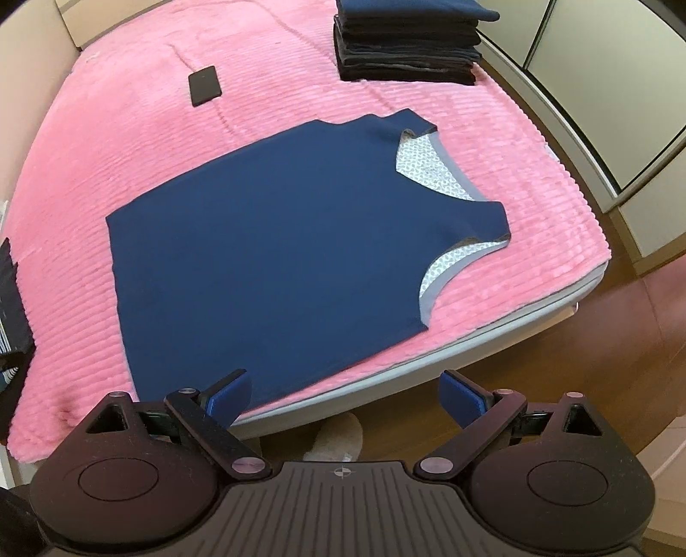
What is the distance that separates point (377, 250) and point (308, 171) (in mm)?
186

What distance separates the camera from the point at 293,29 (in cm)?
70.4

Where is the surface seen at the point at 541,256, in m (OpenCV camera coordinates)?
(0.343, -0.061, 0.466)

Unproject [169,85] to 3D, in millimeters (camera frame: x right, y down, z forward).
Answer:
(-463, -563, 643)

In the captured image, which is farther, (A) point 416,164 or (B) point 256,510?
(A) point 416,164

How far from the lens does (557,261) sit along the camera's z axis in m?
0.463

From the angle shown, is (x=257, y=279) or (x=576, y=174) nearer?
(x=257, y=279)

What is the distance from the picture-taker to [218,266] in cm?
46.8

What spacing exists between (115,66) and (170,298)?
3.460 ft

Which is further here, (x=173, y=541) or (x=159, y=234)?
(x=159, y=234)

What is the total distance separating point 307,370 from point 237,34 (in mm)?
987

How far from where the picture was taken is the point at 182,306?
453mm

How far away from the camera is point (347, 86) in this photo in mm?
606

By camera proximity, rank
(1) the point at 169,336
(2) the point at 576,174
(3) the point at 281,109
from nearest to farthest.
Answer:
(1) the point at 169,336, (3) the point at 281,109, (2) the point at 576,174

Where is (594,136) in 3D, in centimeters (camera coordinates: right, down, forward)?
(118.5, -72.9, 99.9)

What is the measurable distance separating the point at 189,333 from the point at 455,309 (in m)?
0.394

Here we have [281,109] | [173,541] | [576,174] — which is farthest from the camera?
[576,174]

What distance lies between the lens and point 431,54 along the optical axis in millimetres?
551

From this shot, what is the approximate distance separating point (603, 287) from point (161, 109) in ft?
5.248

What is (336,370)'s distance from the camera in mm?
415

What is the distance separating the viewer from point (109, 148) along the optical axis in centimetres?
58.6

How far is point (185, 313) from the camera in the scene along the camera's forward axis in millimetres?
451

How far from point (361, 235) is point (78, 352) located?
1.828 ft
